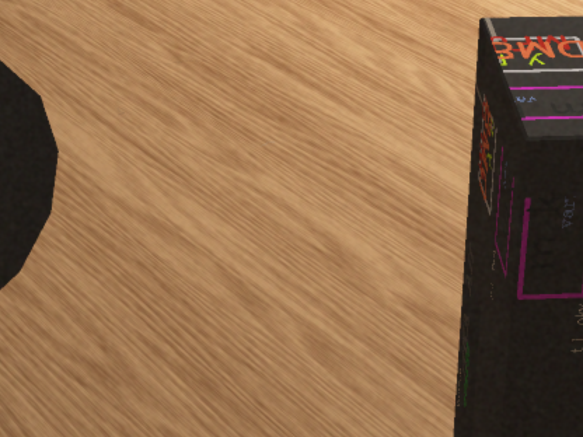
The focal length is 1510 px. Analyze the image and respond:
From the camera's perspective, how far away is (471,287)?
1.601 feet

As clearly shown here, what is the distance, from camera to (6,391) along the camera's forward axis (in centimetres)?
62.9

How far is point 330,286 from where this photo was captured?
2.278 ft

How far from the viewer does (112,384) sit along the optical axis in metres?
0.632
